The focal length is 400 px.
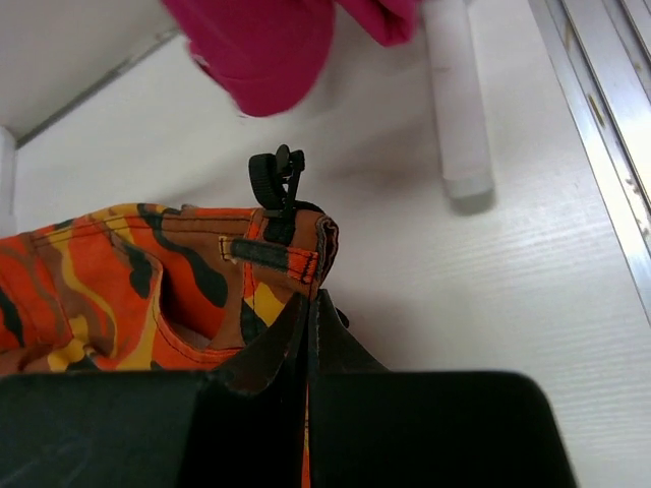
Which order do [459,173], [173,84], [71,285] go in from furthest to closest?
[173,84] → [71,285] → [459,173]

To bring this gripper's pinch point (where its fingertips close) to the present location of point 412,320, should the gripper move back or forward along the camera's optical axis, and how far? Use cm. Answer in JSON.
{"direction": "forward", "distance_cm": 13.1}

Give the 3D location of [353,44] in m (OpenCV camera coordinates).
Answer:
(0.023, -0.181, 0.357)

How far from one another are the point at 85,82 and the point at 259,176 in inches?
24.29

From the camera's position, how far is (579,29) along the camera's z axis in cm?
27.1

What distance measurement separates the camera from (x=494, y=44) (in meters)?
0.29

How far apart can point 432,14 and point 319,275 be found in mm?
262

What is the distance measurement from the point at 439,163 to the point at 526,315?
0.12 metres

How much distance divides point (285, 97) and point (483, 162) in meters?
0.14

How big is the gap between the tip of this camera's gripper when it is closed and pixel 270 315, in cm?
1.8

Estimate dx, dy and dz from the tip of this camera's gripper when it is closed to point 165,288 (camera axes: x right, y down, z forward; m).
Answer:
(-0.092, 0.006, 0.092)

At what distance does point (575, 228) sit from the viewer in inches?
9.54

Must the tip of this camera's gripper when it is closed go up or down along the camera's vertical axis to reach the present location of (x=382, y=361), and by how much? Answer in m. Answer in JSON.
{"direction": "down", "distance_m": 0.062}

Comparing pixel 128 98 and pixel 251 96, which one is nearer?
pixel 251 96

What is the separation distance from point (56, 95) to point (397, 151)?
0.59 metres

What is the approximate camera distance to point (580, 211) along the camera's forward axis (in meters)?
0.24

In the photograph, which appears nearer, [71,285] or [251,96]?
[251,96]

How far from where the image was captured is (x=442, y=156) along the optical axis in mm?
274

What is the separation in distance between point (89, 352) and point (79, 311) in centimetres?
3.4

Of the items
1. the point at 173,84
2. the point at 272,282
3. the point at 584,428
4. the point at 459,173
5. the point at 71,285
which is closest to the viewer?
the point at 272,282

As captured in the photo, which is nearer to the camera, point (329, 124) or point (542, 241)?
point (542, 241)

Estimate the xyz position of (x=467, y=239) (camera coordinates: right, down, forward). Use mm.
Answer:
(95, -5, 273)

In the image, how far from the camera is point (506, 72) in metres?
0.28

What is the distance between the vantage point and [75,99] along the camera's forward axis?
1.991 ft

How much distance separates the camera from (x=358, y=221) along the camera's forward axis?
0.32 metres

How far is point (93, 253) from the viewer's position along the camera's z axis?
0.29 meters

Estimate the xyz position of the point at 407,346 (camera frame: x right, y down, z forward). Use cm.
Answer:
(5.5, 6.9, 27.8)
